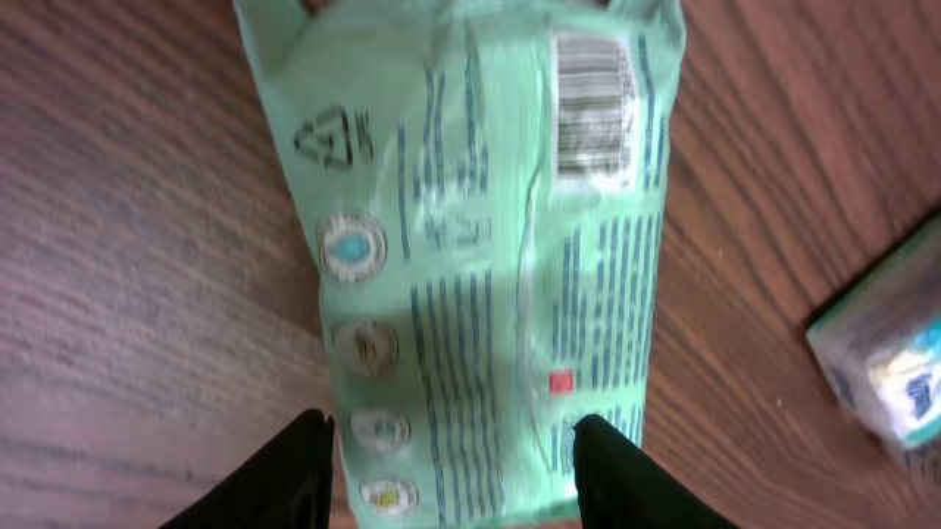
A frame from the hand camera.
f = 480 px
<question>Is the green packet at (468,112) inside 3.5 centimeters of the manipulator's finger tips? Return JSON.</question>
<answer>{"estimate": false}</answer>
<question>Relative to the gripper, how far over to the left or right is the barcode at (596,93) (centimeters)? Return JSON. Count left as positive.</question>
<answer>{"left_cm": -2.2}</answer>
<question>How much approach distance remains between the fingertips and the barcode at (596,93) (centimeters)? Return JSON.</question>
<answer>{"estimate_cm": 1.5}</answer>
